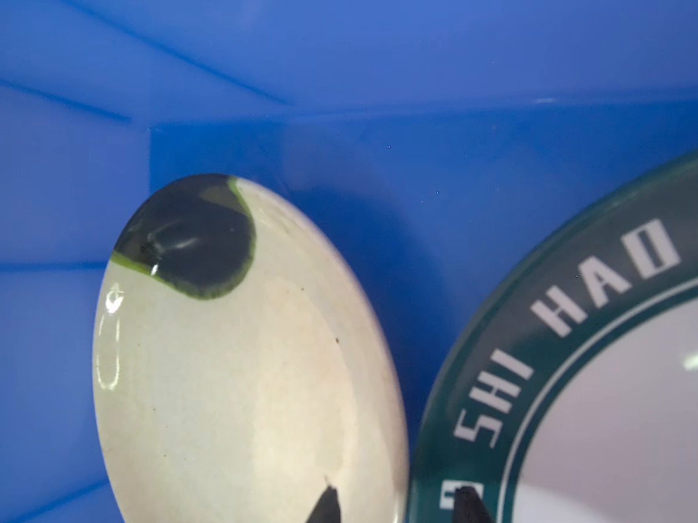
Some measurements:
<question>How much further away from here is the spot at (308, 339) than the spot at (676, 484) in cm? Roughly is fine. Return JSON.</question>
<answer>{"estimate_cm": 5}</answer>
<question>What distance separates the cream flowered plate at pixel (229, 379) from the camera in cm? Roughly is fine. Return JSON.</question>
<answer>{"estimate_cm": 16}</answer>
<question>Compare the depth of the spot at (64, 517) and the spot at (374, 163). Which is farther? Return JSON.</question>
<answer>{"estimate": "spot at (64, 517)"}</answer>
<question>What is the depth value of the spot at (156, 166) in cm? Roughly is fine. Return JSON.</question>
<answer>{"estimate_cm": 19}</answer>
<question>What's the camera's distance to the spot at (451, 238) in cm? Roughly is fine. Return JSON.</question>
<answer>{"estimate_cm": 11}</answer>
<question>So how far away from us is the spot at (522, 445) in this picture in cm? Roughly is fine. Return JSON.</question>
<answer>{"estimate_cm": 9}</answer>
